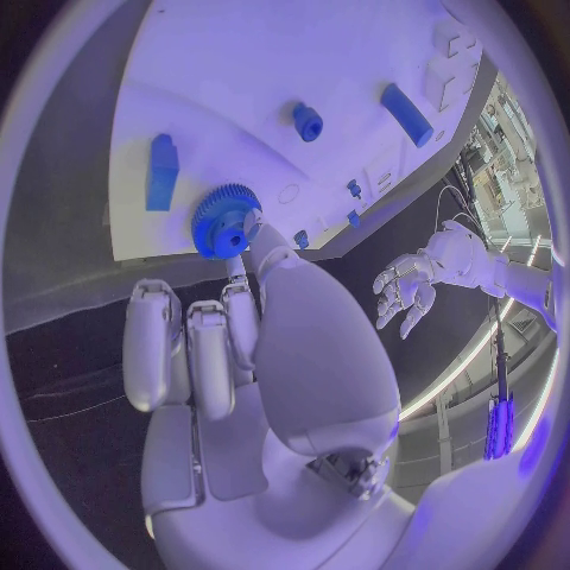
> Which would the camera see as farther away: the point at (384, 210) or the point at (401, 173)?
the point at (384, 210)
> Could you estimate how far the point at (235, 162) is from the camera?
approx. 3.7 inches
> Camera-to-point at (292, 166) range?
approx. 4.8 inches
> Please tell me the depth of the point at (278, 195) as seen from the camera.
approx. 5.8 inches
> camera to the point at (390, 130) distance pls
approx. 4.6 inches
